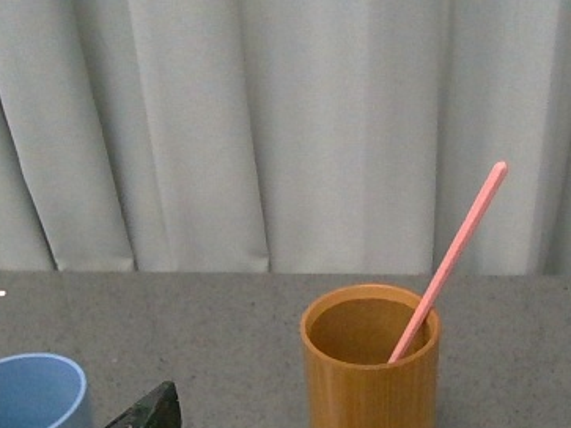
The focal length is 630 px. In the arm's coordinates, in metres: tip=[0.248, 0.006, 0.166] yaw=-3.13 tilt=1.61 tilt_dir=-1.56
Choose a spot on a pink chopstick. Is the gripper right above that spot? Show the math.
Pink chopstick: at (486, 194)
Where the gripper would land: below the image
Gap right in the image ≈ 0.054 m
Gap up in the image ≈ 0.255 m
Image right, in the arm's axes = (cos(yaw), sin(yaw)) = (cos(-3.13), sin(-3.13)) = (-1.000, -0.012)
Image up, in the arm's axes = (-sin(yaw), cos(yaw)) = (0.012, -1.000)
Move = gap right × image right + gap up × image up = 0.054 × (-1.000, -0.012) + 0.255 × (0.012, -1.000) = (-0.051, -0.256) m
New position = tip + move = (0.248, 0.006) + (-0.051, -0.256) = (0.197, -0.250) m
Length of the move = √((-0.051)² + (-0.256)²) = 0.261 m
Lined up (within 0.02 m)? 0.261 ≥ 0.02, so no
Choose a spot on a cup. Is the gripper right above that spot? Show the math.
Cup: at (370, 403)
Where the gripper would land: below the image
Gap right in the image ≈ -0.015 m
Gap up in the image ≈ 0.192 m
Image right, in the arm's axes = (cos(yaw), sin(yaw)) = (cos(-3.13), sin(-3.13)) = (-1.000, -0.012)
Image up, in the arm's axes = (-sin(yaw), cos(yaw)) = (0.012, -1.000)
Move = gap right × image right + gap up × image up = -0.015 × (-1.000, -0.012) + 0.192 × (0.012, -1.000) = (0.017, -0.192) m
New position = tip + move = (0.248, 0.006) + (0.017, -0.192) = (0.265, -0.186) m
Length of the move = √(0.017² + (-0.192)²) = 0.193 m
Lined up (within 0.02 m)? 0.193 ≥ 0.02, so no
